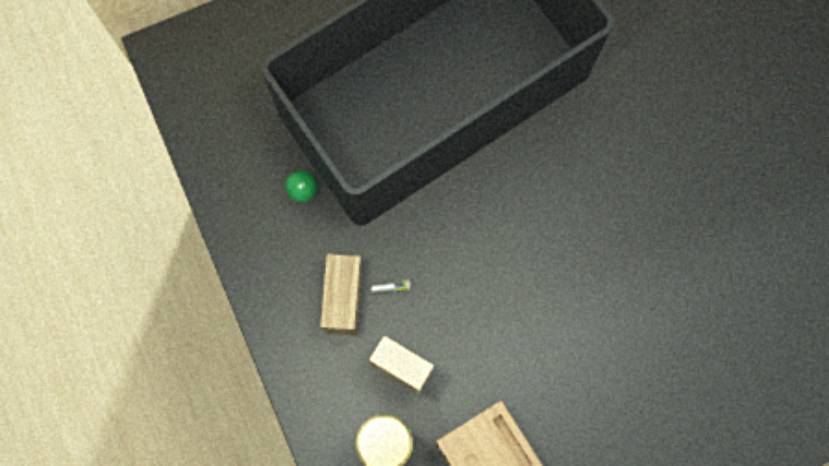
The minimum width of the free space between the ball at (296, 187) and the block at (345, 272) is 9 cm.
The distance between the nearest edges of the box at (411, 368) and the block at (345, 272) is 4 cm.
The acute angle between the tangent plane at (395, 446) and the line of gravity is 90 degrees.
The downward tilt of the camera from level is 75 degrees.
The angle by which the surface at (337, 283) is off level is 0 degrees.
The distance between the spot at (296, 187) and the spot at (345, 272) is 14 cm.
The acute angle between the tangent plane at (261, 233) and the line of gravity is 90 degrees.
